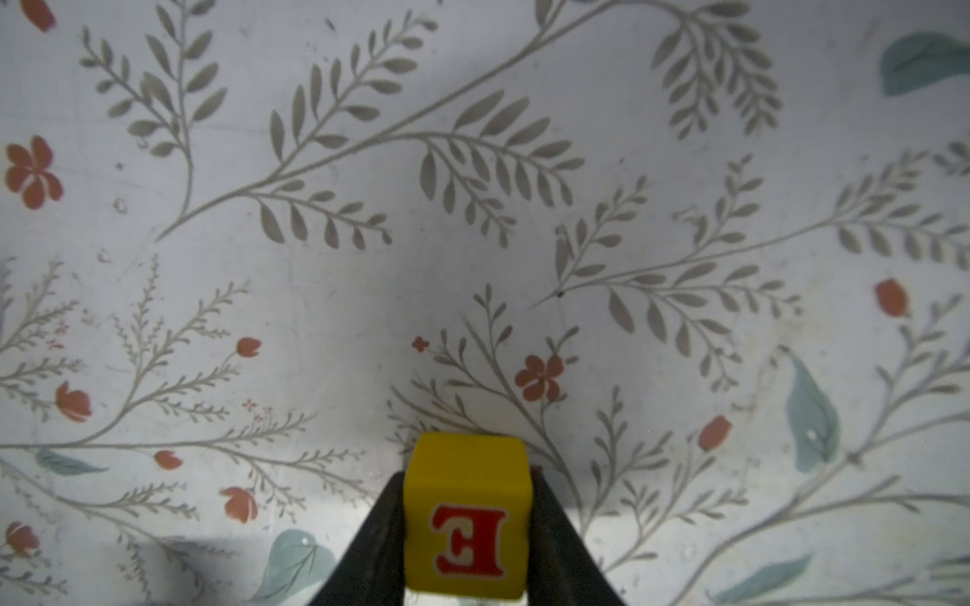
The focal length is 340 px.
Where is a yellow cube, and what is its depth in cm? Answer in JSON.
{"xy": [466, 478], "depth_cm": 7.9}
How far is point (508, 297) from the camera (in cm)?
8.7
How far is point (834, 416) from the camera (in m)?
0.09
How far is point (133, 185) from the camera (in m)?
0.09
